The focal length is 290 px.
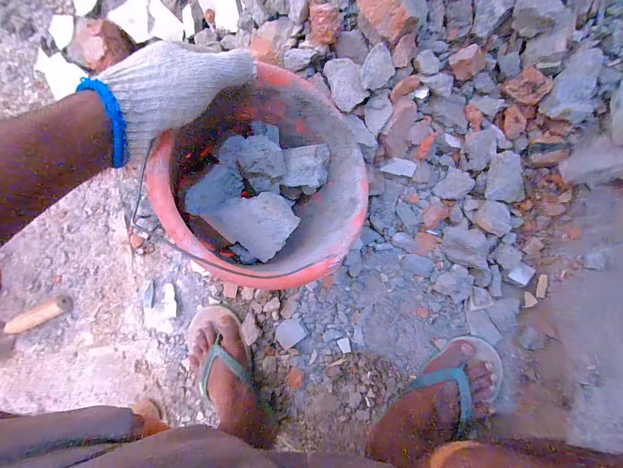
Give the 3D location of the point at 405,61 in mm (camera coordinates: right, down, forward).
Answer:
(124, -228, 387)

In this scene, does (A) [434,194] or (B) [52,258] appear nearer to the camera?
(A) [434,194]

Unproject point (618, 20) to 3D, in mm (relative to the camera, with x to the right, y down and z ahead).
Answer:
(428, -297, 409)

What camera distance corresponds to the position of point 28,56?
0.555m

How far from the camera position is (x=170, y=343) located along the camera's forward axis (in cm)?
57.1

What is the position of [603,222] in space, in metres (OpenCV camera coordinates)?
(0.435, -0.017, 0.437)

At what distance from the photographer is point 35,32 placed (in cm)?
54.5

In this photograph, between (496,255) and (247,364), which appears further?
(247,364)

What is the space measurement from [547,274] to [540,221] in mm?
85

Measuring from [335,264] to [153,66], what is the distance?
23.1 cm

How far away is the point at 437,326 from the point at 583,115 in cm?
36.7

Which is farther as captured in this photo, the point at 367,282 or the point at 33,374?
the point at 33,374

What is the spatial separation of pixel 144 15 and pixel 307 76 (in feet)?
1.018

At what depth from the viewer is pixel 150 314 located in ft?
1.865

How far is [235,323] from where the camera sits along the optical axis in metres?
0.524

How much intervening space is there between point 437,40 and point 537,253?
35.4cm

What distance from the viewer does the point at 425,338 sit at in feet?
1.630

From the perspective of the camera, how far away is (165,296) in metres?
0.560

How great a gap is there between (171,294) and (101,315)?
159 mm

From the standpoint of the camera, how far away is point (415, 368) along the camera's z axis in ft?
1.653

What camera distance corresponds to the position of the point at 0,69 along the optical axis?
0.569 meters
